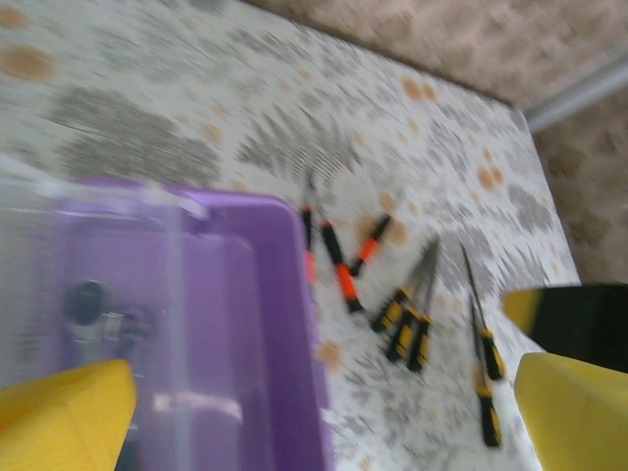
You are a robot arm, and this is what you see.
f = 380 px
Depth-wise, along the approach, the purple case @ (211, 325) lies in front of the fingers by 165 millimetres.
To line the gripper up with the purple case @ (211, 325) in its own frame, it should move 84 millimetres to the left and 118 millimetres down.
